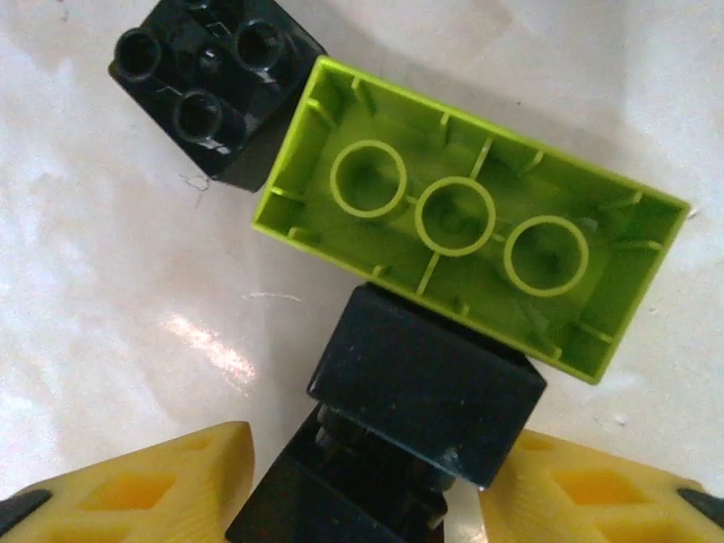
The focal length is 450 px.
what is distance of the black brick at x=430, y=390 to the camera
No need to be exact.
about 7 centimeters
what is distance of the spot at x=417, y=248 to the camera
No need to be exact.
about 9 centimeters
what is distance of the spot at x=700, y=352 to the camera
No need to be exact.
about 9 centimeters
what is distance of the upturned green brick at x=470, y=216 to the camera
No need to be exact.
about 8 centimeters
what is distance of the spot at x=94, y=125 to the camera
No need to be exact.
about 11 centimeters
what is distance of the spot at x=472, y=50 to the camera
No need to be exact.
about 9 centimeters
